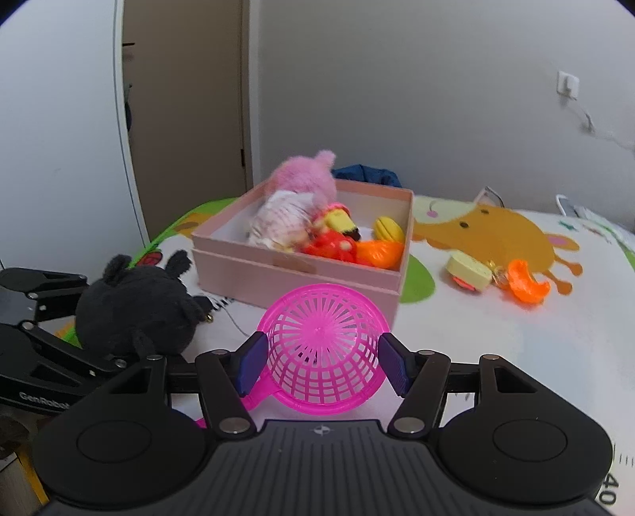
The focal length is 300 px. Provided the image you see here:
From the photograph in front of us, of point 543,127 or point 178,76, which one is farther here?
point 178,76

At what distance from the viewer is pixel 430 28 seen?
0.810m

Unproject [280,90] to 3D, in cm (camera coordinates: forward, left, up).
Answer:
(134.7, 21.5, 93.3)

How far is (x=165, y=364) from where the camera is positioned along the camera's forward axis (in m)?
0.081

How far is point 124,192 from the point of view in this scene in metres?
0.578

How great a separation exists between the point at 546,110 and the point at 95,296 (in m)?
1.258

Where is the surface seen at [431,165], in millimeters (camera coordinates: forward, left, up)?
(1124, -456, 428)

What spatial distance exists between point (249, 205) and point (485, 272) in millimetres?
286

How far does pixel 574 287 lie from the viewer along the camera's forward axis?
28.8 cm

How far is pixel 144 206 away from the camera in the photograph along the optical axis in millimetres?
1197

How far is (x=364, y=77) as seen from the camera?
3.558 feet

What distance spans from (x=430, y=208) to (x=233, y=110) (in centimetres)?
136.0

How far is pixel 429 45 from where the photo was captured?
855mm

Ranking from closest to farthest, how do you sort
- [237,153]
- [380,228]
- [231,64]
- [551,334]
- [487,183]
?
[551,334], [380,228], [487,183], [231,64], [237,153]

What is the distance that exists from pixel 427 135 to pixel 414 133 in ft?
0.179

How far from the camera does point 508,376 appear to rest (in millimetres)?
73

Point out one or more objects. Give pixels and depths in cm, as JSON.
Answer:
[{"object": "pink strainer", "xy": [322, 353], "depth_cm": 13.6}, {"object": "orange plastic slice", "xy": [528, 284], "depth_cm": 28.6}]

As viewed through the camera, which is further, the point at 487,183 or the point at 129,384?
the point at 487,183
